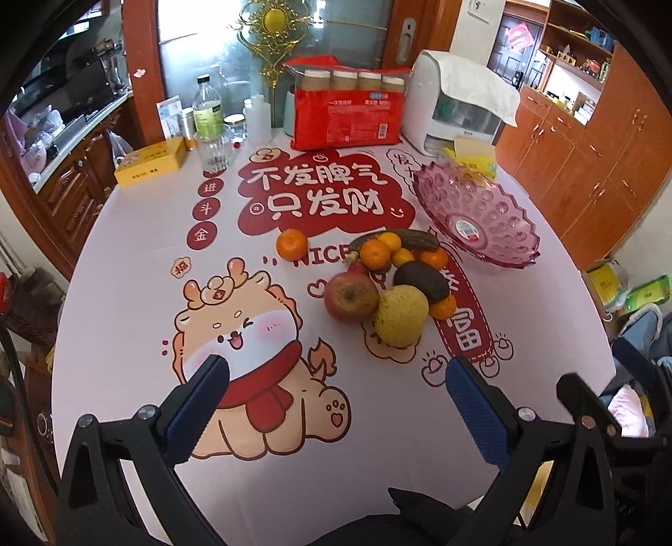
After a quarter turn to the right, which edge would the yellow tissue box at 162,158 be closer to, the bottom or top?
Top
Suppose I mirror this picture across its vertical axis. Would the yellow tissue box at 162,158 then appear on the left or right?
Right
